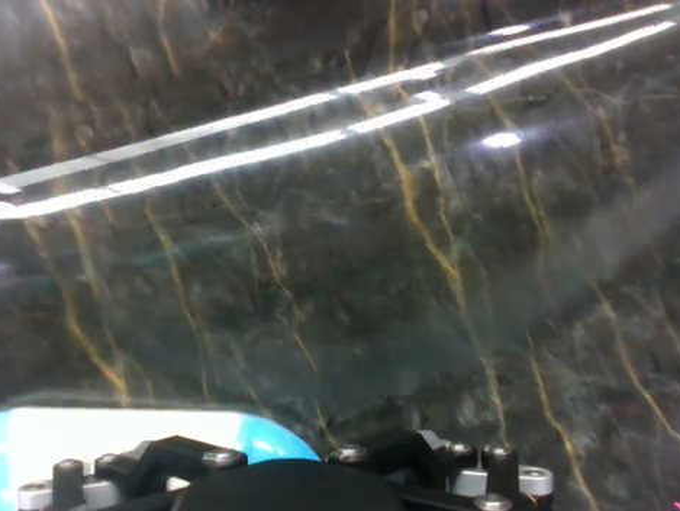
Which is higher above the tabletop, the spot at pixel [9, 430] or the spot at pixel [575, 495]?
the spot at pixel [9, 430]
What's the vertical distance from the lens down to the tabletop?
0.265 meters
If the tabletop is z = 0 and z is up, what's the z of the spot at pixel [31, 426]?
0.029 meters
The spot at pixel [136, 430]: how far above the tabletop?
0.022 meters
